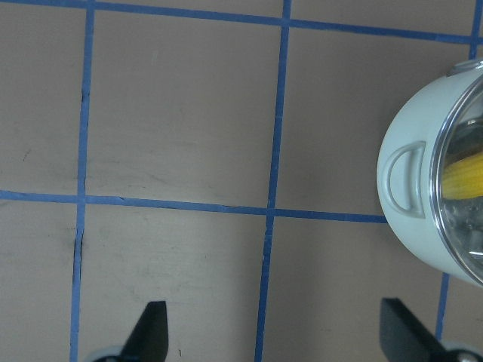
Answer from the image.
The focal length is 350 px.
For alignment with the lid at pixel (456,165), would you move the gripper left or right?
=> right
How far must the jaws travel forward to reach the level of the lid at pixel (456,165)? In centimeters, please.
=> 22.8
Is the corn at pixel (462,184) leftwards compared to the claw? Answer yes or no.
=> No.
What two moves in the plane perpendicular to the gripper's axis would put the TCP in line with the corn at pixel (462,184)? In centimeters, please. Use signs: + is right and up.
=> 22.1, 3.3
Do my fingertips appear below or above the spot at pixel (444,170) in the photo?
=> Below.
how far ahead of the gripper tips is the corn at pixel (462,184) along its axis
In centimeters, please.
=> 21.5
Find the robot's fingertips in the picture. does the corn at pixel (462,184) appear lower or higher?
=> Higher.
